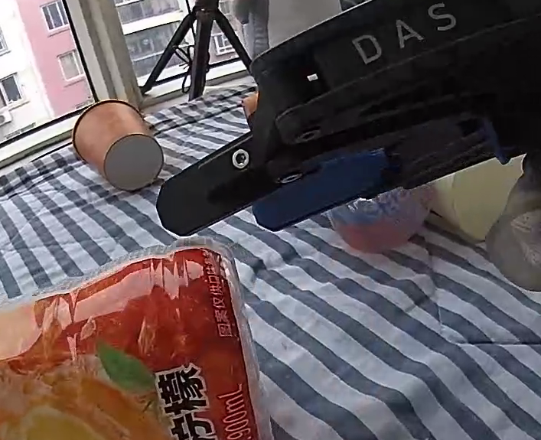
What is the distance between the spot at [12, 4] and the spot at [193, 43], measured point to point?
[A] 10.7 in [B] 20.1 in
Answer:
[A] 10.7 in
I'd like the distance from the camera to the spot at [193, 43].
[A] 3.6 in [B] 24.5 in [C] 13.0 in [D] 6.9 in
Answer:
[B] 24.5 in
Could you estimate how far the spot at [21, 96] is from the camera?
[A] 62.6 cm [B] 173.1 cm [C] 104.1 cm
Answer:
[A] 62.6 cm
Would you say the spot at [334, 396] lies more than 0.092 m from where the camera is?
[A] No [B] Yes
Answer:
[B] Yes
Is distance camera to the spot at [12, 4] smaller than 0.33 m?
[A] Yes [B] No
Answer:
[B] No
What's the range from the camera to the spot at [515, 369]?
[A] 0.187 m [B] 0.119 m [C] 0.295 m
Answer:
[A] 0.187 m
